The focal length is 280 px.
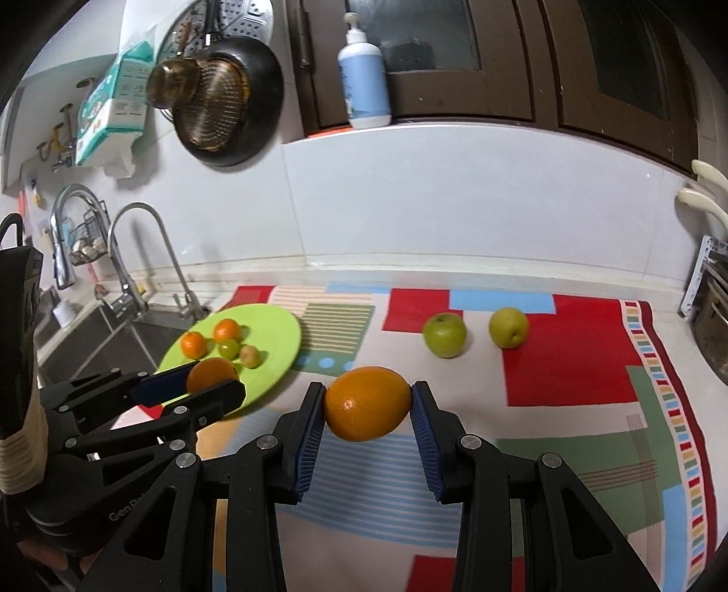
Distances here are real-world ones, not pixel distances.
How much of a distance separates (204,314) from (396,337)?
0.379 metres

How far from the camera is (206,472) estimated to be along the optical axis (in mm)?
64

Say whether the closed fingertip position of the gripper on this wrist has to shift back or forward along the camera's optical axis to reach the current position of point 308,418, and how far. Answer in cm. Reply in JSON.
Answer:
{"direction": "back", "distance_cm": 3.7}

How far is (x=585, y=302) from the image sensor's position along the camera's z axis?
320mm

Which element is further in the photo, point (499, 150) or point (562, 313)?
point (562, 313)

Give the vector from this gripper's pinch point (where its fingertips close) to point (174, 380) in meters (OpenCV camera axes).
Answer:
(-0.121, 0.005, 0.011)

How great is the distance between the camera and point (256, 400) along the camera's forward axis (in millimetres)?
285

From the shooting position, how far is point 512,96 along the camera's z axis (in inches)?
10.85

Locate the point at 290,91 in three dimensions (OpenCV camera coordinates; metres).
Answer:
(-0.121, -0.349, 0.326)

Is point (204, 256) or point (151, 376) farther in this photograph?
point (204, 256)

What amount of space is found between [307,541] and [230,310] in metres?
0.360

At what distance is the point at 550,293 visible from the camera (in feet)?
1.155

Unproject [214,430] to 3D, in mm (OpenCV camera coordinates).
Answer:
(-166, 126, 252)

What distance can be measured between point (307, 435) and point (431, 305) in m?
0.317

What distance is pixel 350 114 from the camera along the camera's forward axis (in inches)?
12.44

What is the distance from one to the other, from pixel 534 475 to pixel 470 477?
21mm

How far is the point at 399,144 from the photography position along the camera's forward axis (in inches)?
12.35

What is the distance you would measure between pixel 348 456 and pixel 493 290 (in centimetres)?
29.5

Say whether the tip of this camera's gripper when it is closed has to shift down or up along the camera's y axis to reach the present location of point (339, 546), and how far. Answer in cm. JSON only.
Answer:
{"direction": "down", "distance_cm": 13.8}

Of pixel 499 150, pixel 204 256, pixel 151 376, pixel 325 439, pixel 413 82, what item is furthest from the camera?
pixel 204 256

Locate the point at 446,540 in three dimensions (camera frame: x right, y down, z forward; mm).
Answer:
(58, 166, 150)

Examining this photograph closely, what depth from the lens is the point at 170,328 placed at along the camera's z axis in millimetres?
475

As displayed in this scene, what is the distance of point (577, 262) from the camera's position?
1.087ft

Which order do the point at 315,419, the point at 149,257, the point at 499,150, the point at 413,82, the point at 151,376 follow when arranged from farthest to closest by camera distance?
1. the point at 149,257
2. the point at 413,82
3. the point at 499,150
4. the point at 151,376
5. the point at 315,419

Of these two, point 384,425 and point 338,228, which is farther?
point 338,228

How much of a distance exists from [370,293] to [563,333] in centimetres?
28.1

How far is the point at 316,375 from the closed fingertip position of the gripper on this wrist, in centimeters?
19.4
